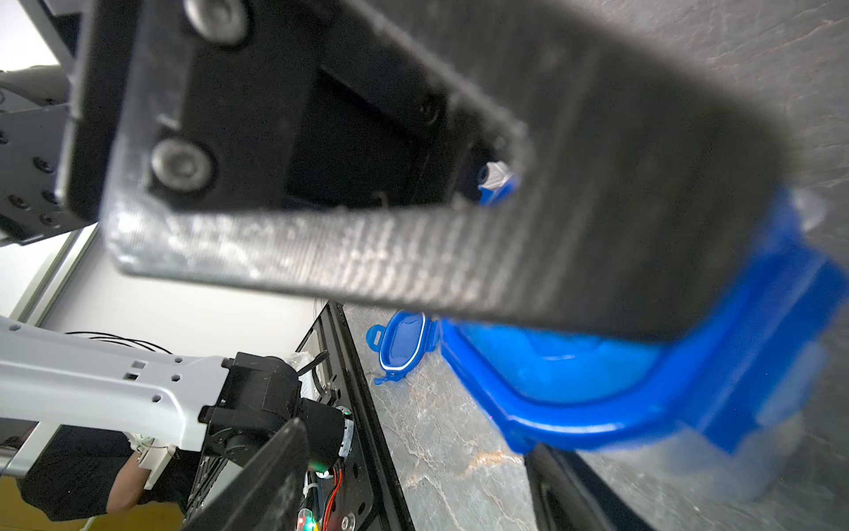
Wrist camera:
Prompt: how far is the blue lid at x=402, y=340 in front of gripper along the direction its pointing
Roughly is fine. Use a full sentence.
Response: Looking down the gripper's axis, the fingertips are behind the blue lid at x=402, y=340 by 9 in.

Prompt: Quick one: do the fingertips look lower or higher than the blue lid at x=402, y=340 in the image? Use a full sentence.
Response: The fingertips are lower in the image.

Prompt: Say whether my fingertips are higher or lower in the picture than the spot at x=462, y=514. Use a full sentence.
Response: In the picture, the fingertips appear higher than the spot at x=462, y=514.

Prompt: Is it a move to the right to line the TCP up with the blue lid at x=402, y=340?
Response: no

